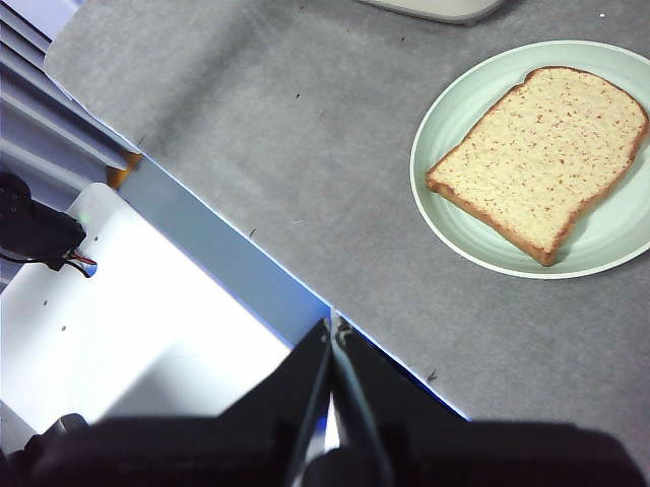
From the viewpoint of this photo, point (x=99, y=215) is 0.534 m away.
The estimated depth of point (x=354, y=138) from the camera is 0.440 m.
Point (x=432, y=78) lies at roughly 0.430 m from the camera.
